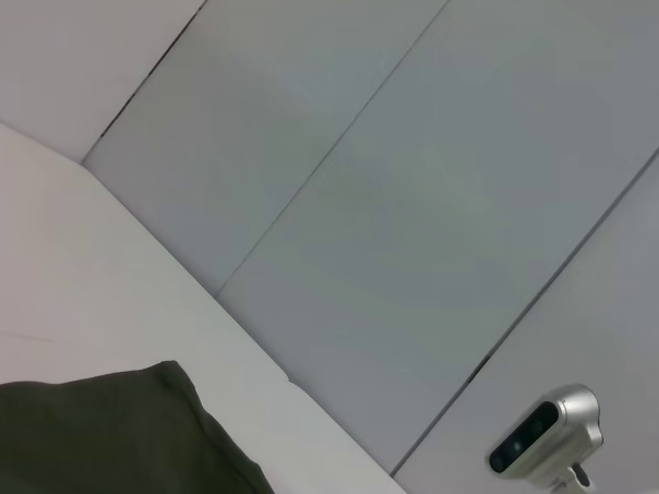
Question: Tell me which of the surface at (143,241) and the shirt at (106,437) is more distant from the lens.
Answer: surface at (143,241)

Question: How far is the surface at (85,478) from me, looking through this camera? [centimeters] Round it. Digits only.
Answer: 40

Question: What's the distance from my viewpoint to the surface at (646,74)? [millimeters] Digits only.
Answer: 874

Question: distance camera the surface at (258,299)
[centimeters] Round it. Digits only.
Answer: 101

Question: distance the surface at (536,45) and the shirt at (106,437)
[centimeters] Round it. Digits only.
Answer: 77

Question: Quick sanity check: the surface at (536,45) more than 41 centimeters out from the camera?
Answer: yes

